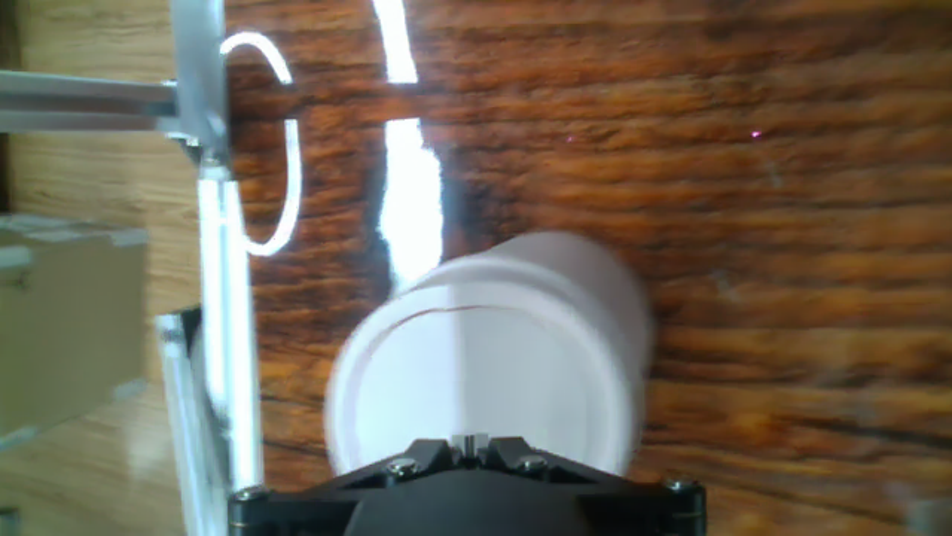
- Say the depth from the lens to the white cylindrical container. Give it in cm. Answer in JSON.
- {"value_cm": 27.7}
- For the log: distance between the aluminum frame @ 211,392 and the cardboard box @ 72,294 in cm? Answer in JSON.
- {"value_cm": 110.6}
